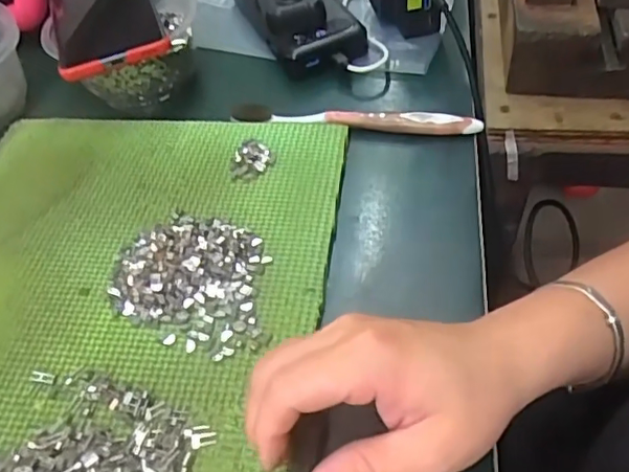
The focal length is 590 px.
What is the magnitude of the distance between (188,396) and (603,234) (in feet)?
1.304

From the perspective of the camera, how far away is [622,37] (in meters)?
0.400

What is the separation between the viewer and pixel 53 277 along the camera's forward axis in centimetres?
37.3

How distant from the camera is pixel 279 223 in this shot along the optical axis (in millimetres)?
375

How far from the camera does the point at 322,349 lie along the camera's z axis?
0.245 metres

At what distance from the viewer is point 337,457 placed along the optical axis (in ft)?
0.793

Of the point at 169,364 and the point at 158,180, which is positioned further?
the point at 158,180

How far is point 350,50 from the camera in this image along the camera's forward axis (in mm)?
480

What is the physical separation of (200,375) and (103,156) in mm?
199

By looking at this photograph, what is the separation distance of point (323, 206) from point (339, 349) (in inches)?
6.04

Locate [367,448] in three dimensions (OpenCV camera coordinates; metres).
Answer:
(0.022, 0.085, 0.242)

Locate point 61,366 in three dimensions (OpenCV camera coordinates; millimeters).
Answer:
(-135, 69, 333)

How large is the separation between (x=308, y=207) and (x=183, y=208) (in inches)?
3.24

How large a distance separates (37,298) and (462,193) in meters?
0.268

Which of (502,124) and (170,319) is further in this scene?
(502,124)

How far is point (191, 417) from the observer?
1.000 ft

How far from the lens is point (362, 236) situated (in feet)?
1.221

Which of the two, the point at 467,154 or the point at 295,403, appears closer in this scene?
the point at 295,403

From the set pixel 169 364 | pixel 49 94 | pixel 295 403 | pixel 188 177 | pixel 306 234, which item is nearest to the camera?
pixel 295 403

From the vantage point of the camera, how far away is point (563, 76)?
1.410ft

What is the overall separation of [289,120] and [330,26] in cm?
10.0

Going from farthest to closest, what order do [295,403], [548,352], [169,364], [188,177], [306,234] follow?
1. [188,177]
2. [306,234]
3. [169,364]
4. [548,352]
5. [295,403]

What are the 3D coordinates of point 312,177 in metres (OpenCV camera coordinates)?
(-0.001, -0.040, 0.395)
